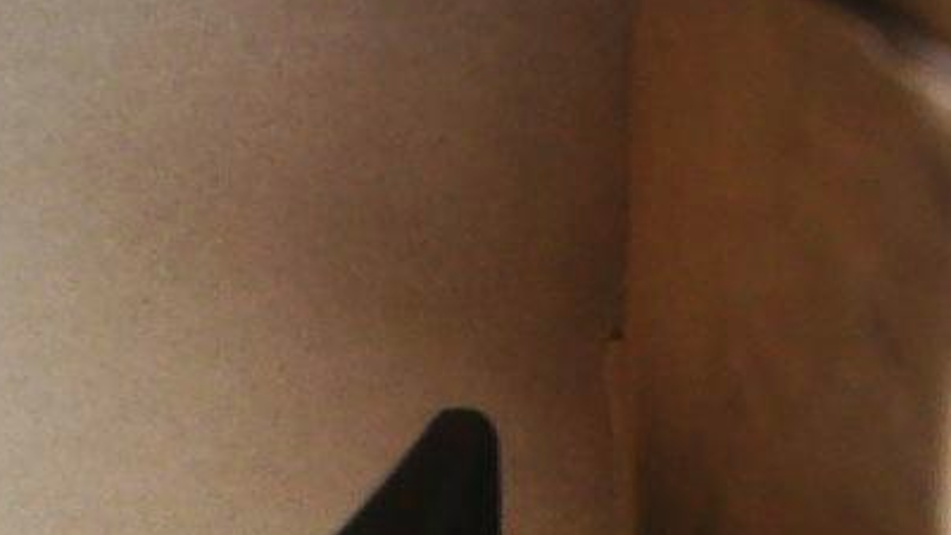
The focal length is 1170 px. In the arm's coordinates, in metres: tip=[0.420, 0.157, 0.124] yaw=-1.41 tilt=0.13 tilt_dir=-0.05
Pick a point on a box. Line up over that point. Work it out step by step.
Box: at (357, 53)
Going straight down, the gripper lands at: (614, 369)
Offset right in the picture ≈ -0.033 m
Offset up in the picture ≈ 0.041 m
Picture right, in the arm's axes = (cos(yaw), sin(yaw)) = (cos(-1.41), sin(-1.41)) = (0.160, -0.987)
Picture up, in the arm's axes = (-sin(yaw), cos(yaw)) = (0.987, 0.160)
Move = offset right × picture right + offset up × picture up = -0.033 × (0.160, -0.987) + 0.041 × (0.987, 0.160) = (0.035, 0.039) m
Target = tip + move = (0.420, 0.157) + (0.035, 0.039) = (0.455, 0.196) m
Distance to move = √(0.035² + 0.039²) = 0.052 m
Lined up before moving (within 0.02 m)? 0.052 ≥ 0.02, so no
